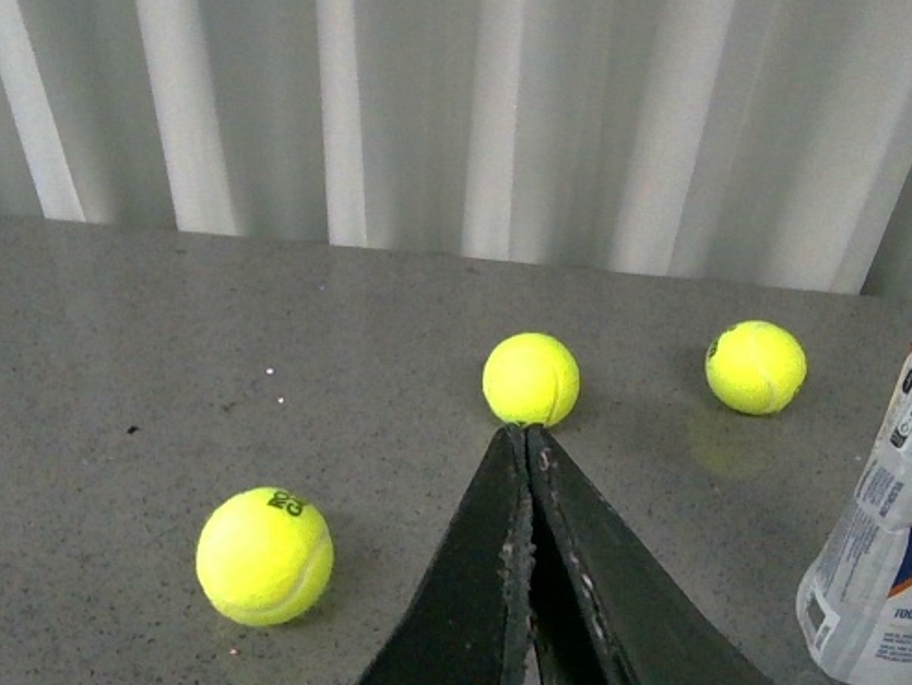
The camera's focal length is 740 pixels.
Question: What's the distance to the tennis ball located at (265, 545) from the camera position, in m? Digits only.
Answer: 0.355

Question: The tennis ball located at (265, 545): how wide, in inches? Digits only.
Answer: 2.6

